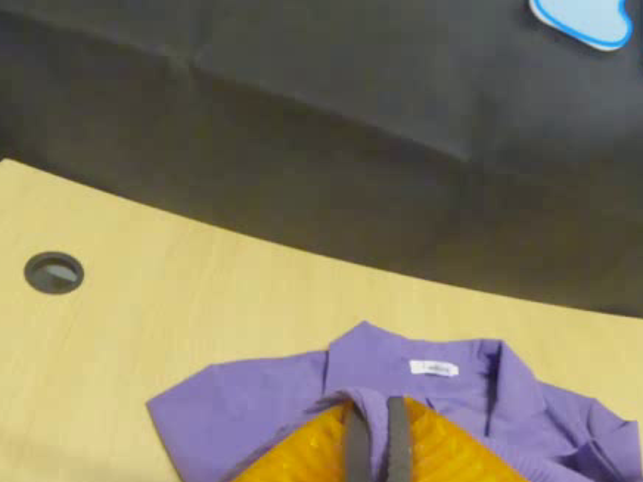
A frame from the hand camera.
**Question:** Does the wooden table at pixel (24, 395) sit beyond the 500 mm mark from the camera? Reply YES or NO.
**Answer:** NO

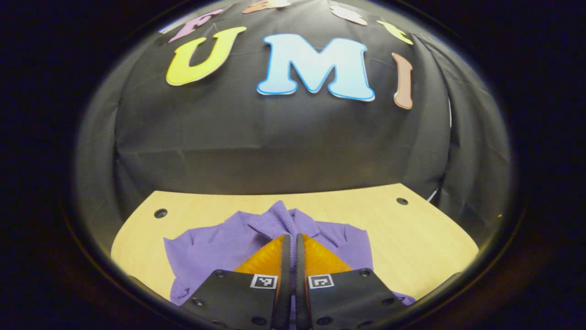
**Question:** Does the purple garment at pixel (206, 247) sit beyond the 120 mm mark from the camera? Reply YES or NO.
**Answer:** YES

